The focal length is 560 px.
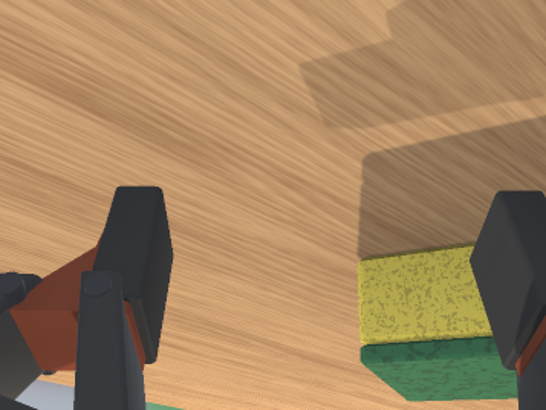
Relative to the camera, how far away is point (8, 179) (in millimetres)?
166

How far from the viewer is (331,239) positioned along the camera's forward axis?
7.47 inches

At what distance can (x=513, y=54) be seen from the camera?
0.112m

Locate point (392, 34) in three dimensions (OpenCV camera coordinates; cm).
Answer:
(2.3, -3.4, 10.9)

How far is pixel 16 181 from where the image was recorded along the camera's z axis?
166mm

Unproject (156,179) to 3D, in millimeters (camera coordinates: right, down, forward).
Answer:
(-34, -7, 161)

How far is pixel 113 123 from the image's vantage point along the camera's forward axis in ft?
0.455

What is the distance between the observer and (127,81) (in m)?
0.125

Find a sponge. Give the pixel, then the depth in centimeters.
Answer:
[447, 318], 17.7 centimeters

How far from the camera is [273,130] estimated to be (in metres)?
0.138

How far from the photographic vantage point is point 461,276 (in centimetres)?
18.1
